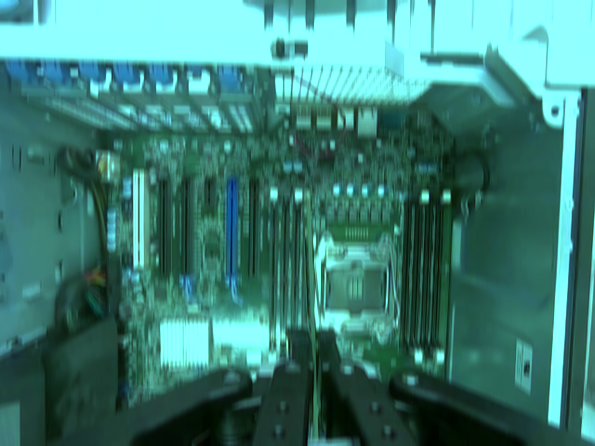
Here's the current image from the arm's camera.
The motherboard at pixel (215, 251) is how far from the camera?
34.3 centimeters
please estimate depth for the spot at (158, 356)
34.6 centimeters
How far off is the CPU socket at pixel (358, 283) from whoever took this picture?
34.6 centimeters
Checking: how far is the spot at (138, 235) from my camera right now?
32.6 centimeters
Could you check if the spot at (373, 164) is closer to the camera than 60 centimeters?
Yes
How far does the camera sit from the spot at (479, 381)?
29.9 centimeters
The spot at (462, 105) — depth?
25.2 centimeters
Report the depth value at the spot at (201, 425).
8.9 centimeters
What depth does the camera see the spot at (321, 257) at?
34.5 centimeters
